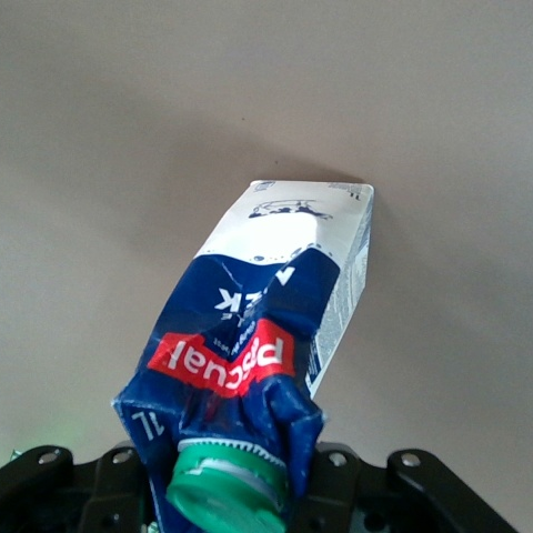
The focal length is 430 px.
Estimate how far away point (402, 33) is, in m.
0.208
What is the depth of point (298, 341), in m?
0.121
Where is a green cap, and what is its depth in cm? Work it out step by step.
Position in the image: (229, 491)
Edge pixels: (169, 485), (287, 493)
Apparent span = √((287 - 169)² + (493 - 485)²) = 118 px
Real span ≈ 2.8 cm
Depth = focal length · real span / apparent span = 430 · 2.8 / 118 = 10.2 cm
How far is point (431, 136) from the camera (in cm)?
22.9
